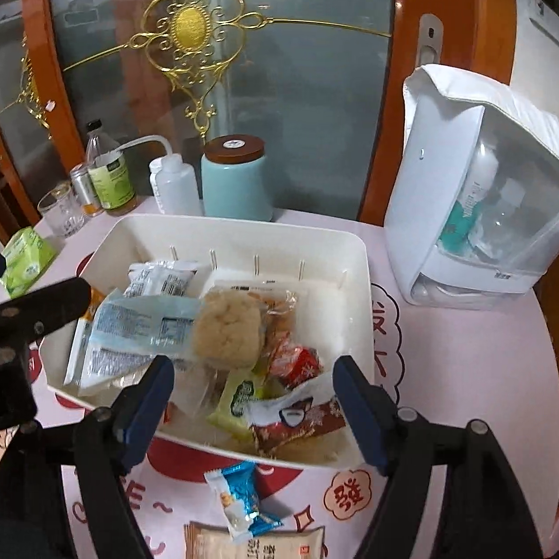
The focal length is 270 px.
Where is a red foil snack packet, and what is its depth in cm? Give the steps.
Pixel: (292, 363)
Edges: (285, 387), (305, 347)
Apparent span = sqrt((305 - 285)^2 + (387 - 347)^2) = 45 px
Physical span ≈ 3.9 cm
Distance from the camera = focal length * physical span / apparent span = 270 * 3.9 / 45 = 23.4 cm
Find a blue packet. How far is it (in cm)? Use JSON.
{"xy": [233, 483], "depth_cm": 20.0}
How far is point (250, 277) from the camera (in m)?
0.361
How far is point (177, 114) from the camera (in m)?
0.394
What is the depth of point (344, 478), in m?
0.207
